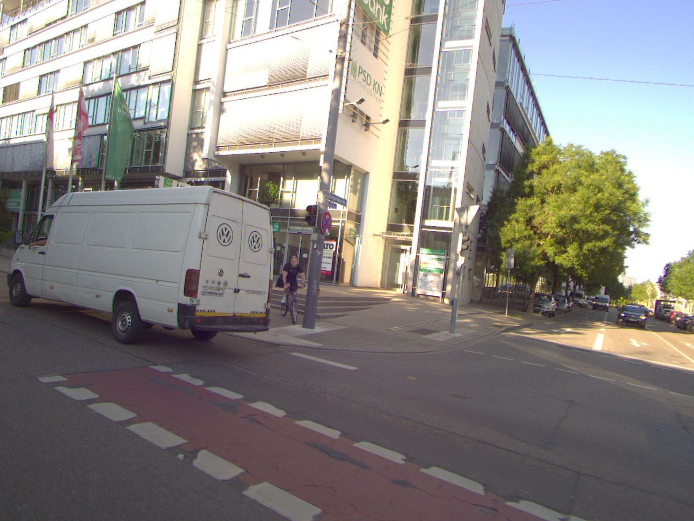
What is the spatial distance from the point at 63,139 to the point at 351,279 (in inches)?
1169

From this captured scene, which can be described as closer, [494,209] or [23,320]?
[23,320]

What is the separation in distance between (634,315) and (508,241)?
55.1 feet

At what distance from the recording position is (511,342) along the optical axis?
1397 centimetres

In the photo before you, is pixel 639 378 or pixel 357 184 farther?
pixel 357 184

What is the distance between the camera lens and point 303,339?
9842 mm

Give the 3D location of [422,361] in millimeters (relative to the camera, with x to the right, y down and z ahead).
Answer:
(1587, 2048, 9095)

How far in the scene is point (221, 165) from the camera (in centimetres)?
2721

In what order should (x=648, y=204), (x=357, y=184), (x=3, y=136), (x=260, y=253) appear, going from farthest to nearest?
1. (x=3, y=136)
2. (x=648, y=204)
3. (x=357, y=184)
4. (x=260, y=253)

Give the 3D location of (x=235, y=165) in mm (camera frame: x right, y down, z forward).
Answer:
(-7228, -5897, 27663)

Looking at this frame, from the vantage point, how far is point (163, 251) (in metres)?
6.53

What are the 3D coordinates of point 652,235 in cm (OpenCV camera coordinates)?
(1804, -141, 2641)

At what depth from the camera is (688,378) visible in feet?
38.5

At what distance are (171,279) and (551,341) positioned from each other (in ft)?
46.2

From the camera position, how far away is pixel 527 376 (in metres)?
8.78

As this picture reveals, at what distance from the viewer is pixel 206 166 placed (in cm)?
2947

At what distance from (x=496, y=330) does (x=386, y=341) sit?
276 inches

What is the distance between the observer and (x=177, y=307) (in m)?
6.22

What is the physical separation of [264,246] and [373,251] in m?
19.3

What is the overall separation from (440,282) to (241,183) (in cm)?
1445

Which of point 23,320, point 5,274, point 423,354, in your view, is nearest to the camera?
point 23,320

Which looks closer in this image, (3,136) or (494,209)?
(494,209)

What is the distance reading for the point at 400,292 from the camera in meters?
25.8
